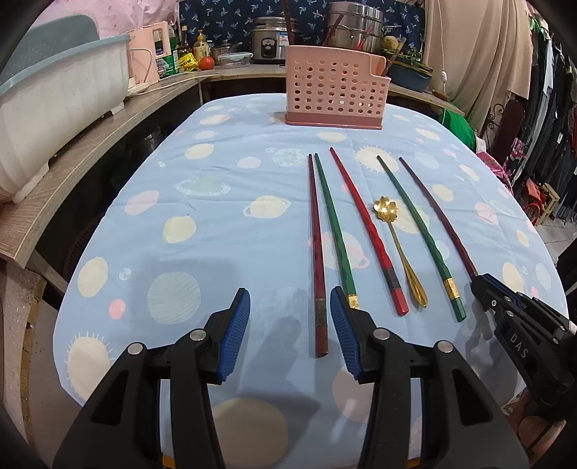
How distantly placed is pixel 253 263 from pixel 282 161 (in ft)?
0.501

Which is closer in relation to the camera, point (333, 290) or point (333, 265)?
point (333, 290)

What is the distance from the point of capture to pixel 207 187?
235 millimetres

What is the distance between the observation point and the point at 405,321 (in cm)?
13.9

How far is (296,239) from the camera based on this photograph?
0.189 m

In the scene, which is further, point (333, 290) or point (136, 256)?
point (136, 256)

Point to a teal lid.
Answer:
(53, 43)

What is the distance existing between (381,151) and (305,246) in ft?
0.720

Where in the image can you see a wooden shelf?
(90, 158)

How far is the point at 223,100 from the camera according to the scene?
49.5 centimetres

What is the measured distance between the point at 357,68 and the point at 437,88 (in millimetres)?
1021

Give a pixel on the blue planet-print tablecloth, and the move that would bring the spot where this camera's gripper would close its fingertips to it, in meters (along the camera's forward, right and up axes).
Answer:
(216, 188), offset (0.105, -0.081, 0.086)

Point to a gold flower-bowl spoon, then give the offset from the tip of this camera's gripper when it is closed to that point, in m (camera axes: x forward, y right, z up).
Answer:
(400,248), offset (0.053, 0.102, 0.021)

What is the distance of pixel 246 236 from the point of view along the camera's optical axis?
7.51 inches

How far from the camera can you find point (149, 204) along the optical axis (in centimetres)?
21.8

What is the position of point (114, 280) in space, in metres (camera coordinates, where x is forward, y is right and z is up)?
(0.153, -0.159, -0.042)

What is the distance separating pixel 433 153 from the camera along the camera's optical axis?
0.314m

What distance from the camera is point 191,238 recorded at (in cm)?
18.7

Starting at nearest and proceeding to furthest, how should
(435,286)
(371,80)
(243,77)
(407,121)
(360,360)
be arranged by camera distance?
(360,360) < (435,286) < (371,80) < (407,121) < (243,77)

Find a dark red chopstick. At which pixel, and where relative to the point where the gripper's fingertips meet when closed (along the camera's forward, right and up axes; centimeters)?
(317,260), offset (4.3, 2.3, 1.4)

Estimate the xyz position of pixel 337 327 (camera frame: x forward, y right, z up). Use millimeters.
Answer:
(105, 25, -48)

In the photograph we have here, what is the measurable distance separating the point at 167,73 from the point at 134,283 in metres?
0.897

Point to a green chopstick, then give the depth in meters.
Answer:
[336, 233], 0.192 meters
